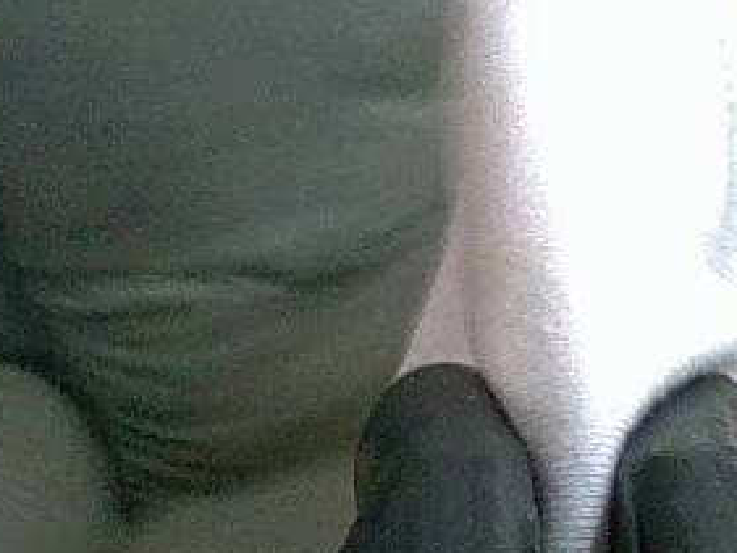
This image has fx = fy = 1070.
**From this vantage point, how far off is the white cloth @ x=612, y=119? No need to be exact. Don't use digits.**
four inches

**As seen in the photo, which lies farther from the camera: the spot at x=69, y=24 or the spot at x=420, y=389?**
the spot at x=69, y=24

**the spot at x=701, y=310 vs the spot at x=344, y=61, which is further away**
the spot at x=344, y=61

**Tell me which of the spot at x=260, y=449 and the spot at x=615, y=339 is more distant from the lens.**
the spot at x=260, y=449

**From the camera, how far is the spot at x=121, y=56? No need to be exact. Don't use digits.**
thirty-five inches

**From the white cloth @ x=612, y=119, how far is the spot at x=69, y=24? No need to be exact. Don't use digits.**
thirty-four inches

**Checking: how far is the spot at x=701, y=310 from the spot at x=260, y=449? No need to be exact. Don't use digits.**
thirty-three inches

